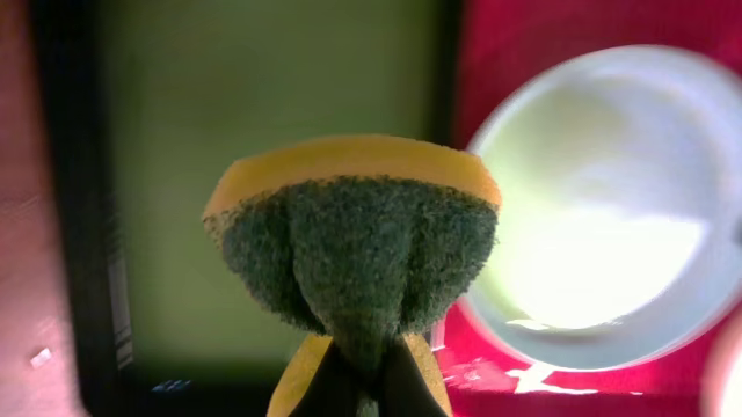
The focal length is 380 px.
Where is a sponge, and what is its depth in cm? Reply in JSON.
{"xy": [351, 218], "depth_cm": 6.6}
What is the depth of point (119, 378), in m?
0.217
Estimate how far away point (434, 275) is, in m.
0.073
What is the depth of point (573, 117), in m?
0.214
